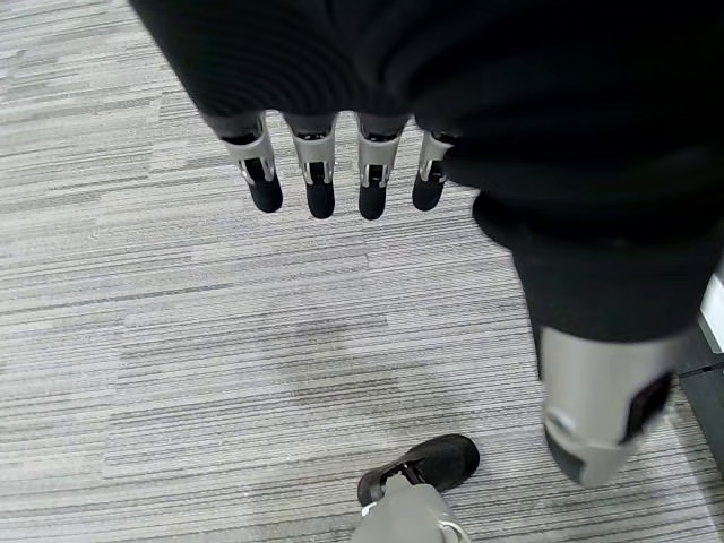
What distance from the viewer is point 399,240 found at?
2.286 ft

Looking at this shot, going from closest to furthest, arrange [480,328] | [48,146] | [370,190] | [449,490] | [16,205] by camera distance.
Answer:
1. [370,190]
2. [449,490]
3. [480,328]
4. [16,205]
5. [48,146]

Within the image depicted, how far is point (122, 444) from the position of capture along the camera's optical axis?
21.89 inches

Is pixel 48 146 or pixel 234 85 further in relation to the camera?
pixel 48 146

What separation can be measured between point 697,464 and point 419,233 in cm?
56.3

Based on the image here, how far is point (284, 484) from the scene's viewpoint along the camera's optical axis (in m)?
0.521

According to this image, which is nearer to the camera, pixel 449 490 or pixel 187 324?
pixel 449 490

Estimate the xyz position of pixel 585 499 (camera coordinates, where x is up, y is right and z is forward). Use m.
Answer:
(-0.294, 0.305, 0.496)

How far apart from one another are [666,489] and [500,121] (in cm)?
68.0

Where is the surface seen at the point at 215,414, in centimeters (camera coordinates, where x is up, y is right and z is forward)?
(-19.9, -24.7, 56.9)

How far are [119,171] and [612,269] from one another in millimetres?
1020

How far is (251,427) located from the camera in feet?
1.832

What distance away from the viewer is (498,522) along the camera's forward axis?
490 mm

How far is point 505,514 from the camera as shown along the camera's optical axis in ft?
1.623

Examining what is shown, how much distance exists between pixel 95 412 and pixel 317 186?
62.8cm

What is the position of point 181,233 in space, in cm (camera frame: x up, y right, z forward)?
(11.9, -38.7, 73.1)

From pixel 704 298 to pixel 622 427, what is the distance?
0.037 m

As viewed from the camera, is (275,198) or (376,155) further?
(275,198)

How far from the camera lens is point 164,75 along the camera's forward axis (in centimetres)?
97.7

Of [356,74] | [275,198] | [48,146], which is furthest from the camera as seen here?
[48,146]

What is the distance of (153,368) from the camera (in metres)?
0.607

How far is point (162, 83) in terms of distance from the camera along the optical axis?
0.962 meters

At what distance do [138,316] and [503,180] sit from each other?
2.463ft
